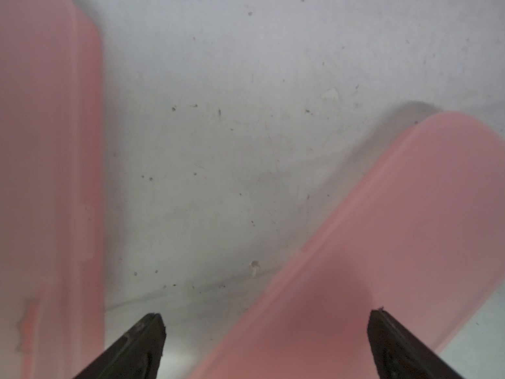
Input: How far forward, along the gripper's axis, is the pink case located at x=442, y=217 from the tips of the jaws in cm? Format: JSON
Output: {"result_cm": 3.1}
Input: How far must the end effector travel sideways and vertically to aim directly at the pink case located at x=442, y=217 in cm? Format: JSON Positive means right and down.
Output: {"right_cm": 9.3, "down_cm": -2.9}
